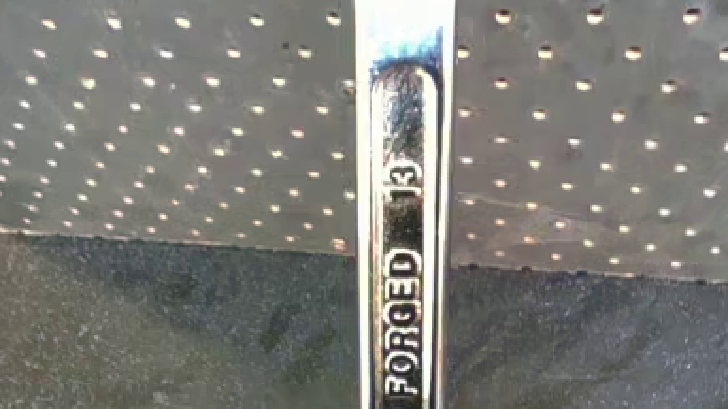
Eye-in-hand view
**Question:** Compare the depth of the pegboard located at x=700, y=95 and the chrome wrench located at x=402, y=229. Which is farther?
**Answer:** The pegboard.

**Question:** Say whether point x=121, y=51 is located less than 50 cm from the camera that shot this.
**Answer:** Yep.

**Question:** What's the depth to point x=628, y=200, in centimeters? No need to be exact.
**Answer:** About 24 cm.

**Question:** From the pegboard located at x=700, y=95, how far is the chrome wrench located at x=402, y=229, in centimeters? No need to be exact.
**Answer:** About 16 cm.

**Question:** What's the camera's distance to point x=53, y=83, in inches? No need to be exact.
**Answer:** About 10 in.

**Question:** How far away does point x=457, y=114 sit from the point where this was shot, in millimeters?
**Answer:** About 217 mm.

